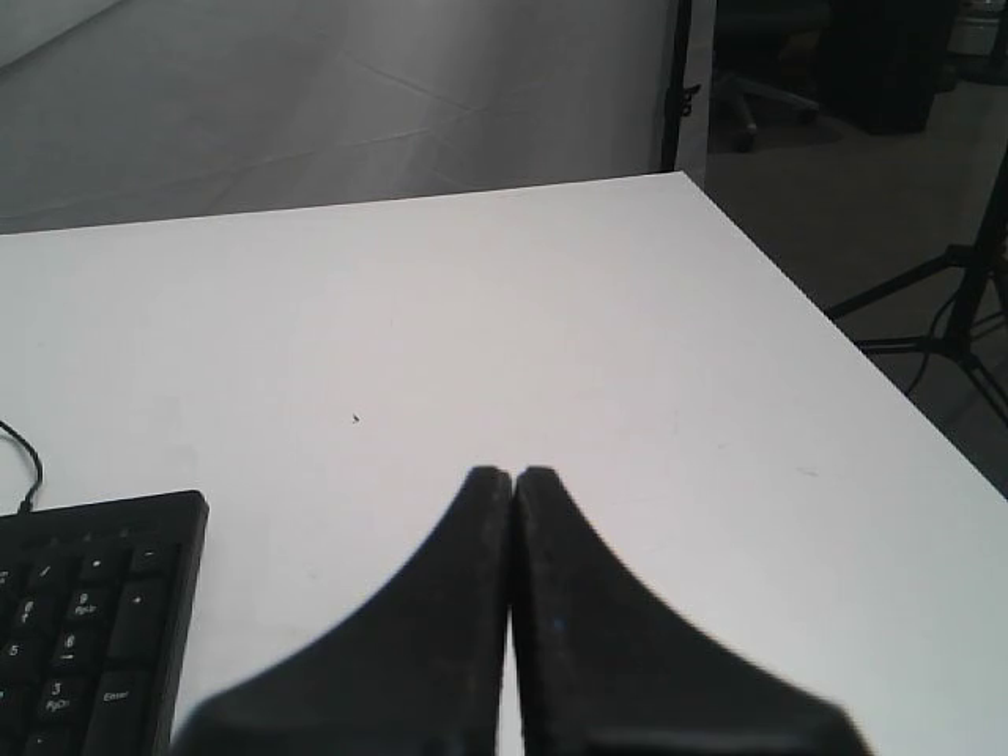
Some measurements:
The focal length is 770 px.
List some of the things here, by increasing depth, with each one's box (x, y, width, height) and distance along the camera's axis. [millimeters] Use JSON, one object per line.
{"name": "black keyboard", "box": [0, 491, 208, 265], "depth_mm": 285}
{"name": "black tripod", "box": [825, 150, 183, 275], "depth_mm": 1390}

